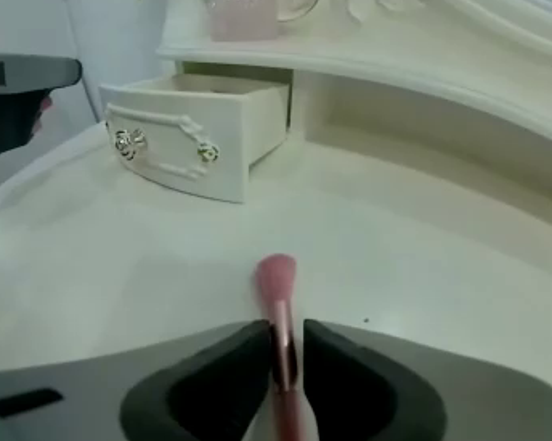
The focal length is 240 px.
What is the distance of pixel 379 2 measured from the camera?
183 millimetres

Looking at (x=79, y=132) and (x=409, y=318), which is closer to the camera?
(x=409, y=318)

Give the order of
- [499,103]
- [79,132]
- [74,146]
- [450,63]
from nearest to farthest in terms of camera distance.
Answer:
1. [499,103]
2. [450,63]
3. [74,146]
4. [79,132]

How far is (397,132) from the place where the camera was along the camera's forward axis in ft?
0.84

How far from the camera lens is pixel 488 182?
197 mm

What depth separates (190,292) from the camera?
0.13m

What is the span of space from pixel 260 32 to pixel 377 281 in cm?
24.9

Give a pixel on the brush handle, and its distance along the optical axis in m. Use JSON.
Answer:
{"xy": [281, 400], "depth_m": 0.101}

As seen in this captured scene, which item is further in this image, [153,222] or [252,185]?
[252,185]

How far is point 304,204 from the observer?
0.580ft

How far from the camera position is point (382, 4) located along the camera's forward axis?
0.18 meters

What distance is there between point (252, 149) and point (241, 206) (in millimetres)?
48

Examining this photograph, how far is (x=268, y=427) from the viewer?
9.6 centimetres

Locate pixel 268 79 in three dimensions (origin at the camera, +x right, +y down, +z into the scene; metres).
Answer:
(-0.008, -0.132, 0.205)

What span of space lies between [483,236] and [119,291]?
25.4 cm

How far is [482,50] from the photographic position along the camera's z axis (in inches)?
6.27

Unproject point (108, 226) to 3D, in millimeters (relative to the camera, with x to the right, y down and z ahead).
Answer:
(-126, 6, 163)
